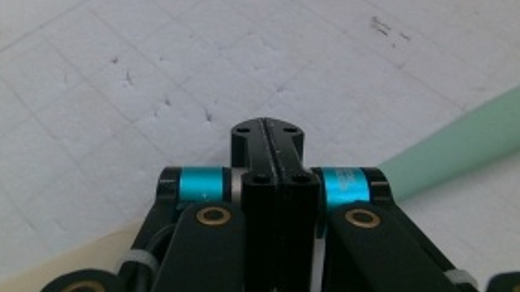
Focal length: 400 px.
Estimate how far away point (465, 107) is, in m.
0.127
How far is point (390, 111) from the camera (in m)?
0.125
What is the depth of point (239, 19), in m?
0.145
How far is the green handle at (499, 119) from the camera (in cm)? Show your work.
Actual size ~ 1.5 cm
Endpoints: (491, 101), (514, 149)
Apparent size = sqrt((514 - 491)**2 + (149 - 101)**2) = 53 px
Distance = focal length * actual size / apparent size = 400 * 1.5 / 53 = 11.3 cm
